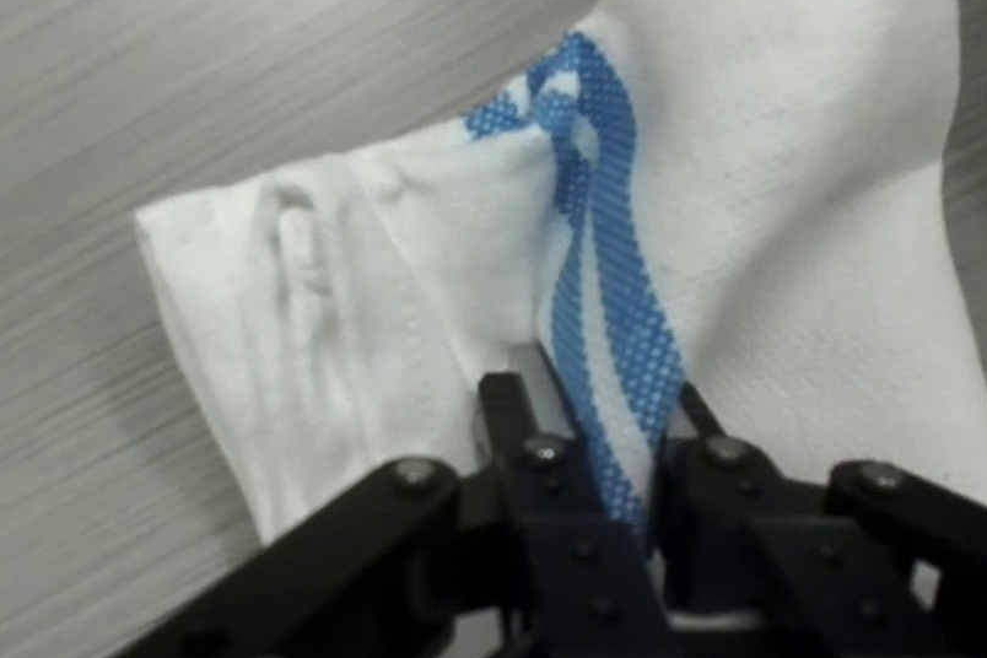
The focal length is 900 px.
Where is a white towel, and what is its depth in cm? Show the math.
Pixel: (664, 215)
Endpoints: (150, 268), (939, 185)
Size in pixels = √((939 - 150)² + (268 - 185)²) = 793 px
Actual size ≈ 15.0 cm
Distance from the camera = focal length · actual size / size in pixels = 900 · 15.0 / 793 = 17.0 cm
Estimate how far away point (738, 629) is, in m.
0.10
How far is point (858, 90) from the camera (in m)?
0.15
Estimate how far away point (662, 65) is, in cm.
16.2
